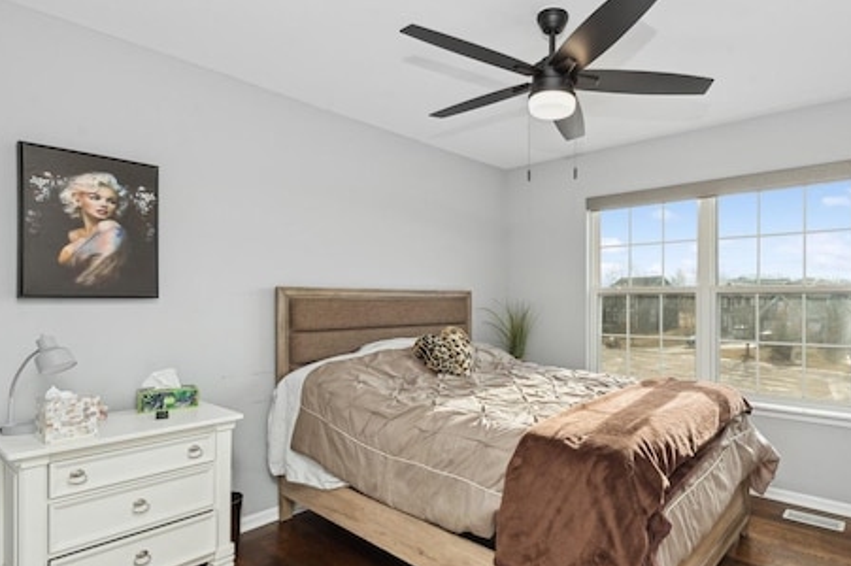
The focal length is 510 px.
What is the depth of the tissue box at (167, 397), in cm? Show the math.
Edges: (135, 400), (198, 396)
Actual span ≈ 29.8 cm
Span in the image = √((198 - 135)² + (400 - 396)²) = 63 px
Distance = focal length × actual span / span in the image = 510 × 29.8 / 63 = 241.2 cm
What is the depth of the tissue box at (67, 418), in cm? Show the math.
Edges: (38, 416), (106, 416)
Actual span ≈ 26.4 cm
Span in the image = 106 - 38 = 68 px
Distance = focal length × actual span / span in the image = 510 × 26.4 / 68 = 198.0 cm
